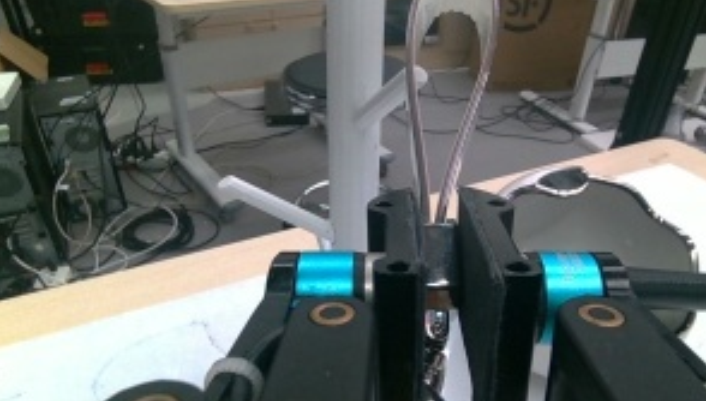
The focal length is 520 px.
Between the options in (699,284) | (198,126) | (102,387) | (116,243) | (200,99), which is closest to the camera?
(699,284)

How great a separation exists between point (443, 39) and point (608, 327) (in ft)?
9.42

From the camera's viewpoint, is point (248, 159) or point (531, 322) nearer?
point (531, 322)

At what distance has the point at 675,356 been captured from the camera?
0.06m

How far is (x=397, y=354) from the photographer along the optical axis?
0.08 m

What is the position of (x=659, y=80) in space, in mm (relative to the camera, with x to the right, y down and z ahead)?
(807, -317, 1334)

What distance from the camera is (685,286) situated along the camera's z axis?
230mm

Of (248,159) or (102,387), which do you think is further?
(248,159)

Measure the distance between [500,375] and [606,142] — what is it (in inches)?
90.87

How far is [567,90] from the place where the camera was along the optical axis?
263.7 centimetres

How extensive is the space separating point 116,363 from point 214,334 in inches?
2.40

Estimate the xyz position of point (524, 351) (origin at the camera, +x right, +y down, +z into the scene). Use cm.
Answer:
(2.7, 2.4, 8.0)

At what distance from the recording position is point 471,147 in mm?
2109

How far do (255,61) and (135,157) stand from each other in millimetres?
533

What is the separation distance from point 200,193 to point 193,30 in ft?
1.70

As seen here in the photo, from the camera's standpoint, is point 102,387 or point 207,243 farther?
point 207,243

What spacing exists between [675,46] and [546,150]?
83.7 centimetres

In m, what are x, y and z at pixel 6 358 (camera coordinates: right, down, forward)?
(-0.218, 0.100, 0.337)

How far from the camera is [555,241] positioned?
0.34m

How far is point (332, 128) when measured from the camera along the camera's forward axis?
0.20 m

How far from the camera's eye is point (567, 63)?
256.3 centimetres

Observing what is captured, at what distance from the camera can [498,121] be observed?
7.675 ft

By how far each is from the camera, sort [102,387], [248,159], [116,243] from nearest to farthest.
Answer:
[102,387]
[116,243]
[248,159]
